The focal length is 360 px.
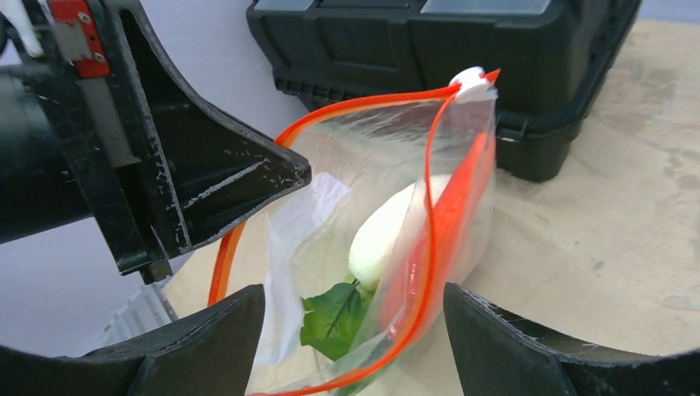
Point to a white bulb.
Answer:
(383,234)

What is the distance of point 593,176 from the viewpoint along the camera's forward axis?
0.387m

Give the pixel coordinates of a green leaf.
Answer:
[334,318]

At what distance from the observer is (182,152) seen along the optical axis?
147 millimetres

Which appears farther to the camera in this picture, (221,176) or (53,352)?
(53,352)

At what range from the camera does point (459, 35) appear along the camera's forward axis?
11.55 inches

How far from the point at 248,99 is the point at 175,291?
324 millimetres

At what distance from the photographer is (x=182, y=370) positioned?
7.6 centimetres

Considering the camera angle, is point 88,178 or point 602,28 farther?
point 602,28

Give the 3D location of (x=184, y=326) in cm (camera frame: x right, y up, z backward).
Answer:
(-4.3, -3.1, -9.0)

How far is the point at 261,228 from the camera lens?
0.551 metres

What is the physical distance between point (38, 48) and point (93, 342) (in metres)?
0.637

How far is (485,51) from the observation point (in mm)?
287

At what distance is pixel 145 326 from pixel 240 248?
0.186 metres

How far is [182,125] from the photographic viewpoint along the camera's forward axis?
0.141 m

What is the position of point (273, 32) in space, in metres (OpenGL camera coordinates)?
(-0.105, 0.215, -0.452)

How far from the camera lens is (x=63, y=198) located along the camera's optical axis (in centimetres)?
11.7

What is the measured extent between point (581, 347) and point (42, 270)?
609mm

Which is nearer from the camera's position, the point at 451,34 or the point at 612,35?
the point at 451,34
